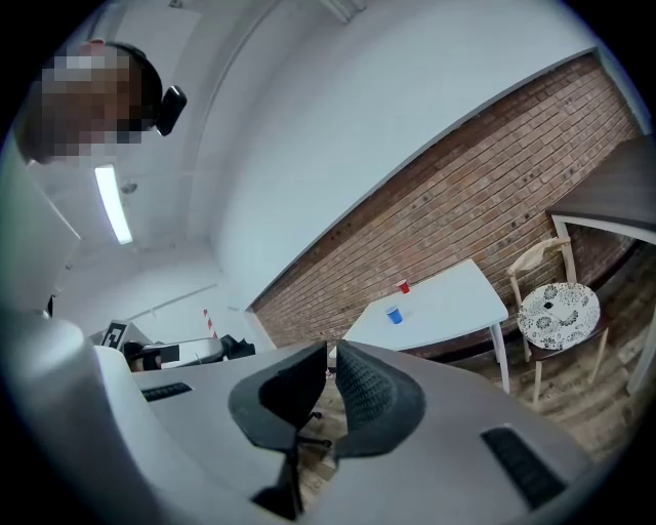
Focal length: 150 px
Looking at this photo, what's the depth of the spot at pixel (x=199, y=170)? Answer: ~168.5 cm
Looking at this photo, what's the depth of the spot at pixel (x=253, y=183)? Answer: ~157.5 cm
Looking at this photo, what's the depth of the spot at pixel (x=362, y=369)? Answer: ~7.5 cm
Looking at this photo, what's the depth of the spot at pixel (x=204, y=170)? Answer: ~173.9 cm
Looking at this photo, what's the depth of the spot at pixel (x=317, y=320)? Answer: ~179.4 cm
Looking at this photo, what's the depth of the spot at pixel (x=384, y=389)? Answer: ~5.8 cm
